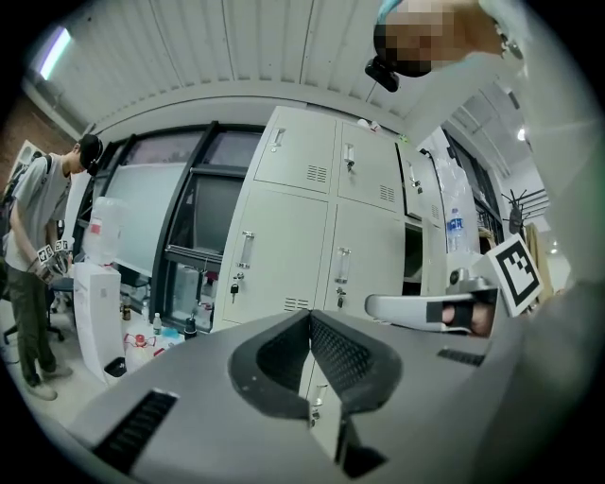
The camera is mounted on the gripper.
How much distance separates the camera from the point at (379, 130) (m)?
Approx. 0.653 m.
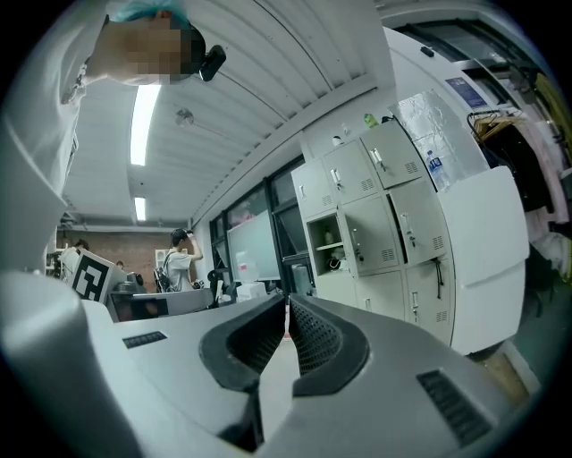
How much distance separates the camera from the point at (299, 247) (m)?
Approx. 2.208 m.
